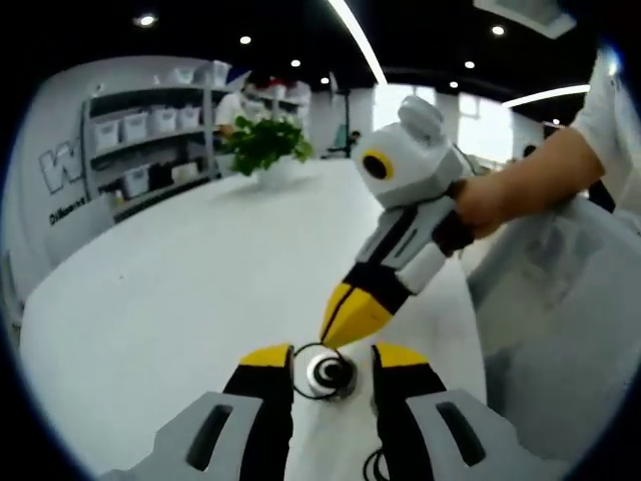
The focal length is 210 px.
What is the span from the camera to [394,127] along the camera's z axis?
0.134 metres

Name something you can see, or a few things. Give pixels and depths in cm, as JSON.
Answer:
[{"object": "unheld wheel", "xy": [328, 376], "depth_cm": 14.4}]

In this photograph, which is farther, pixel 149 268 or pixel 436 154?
pixel 149 268

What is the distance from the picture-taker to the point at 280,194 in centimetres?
70.7

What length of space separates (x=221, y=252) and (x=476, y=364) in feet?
1.373

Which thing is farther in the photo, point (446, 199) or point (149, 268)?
point (149, 268)

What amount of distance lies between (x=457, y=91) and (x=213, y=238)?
18.121ft

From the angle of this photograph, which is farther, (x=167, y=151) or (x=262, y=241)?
(x=167, y=151)

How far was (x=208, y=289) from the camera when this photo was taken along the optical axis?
26.7 cm

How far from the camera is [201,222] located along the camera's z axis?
1.649 ft

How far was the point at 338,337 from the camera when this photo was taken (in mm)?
134

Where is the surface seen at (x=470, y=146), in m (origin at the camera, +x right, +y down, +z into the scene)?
(3.244, -2.268, 3.652)

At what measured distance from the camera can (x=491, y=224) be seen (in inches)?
6.05

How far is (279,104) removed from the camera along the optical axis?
319.7cm

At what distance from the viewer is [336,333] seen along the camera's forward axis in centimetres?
13.4

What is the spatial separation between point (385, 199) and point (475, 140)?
5262mm

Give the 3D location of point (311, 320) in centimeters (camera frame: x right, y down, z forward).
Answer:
(-1.7, 8.1, 22.4)

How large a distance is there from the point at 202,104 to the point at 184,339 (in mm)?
2892
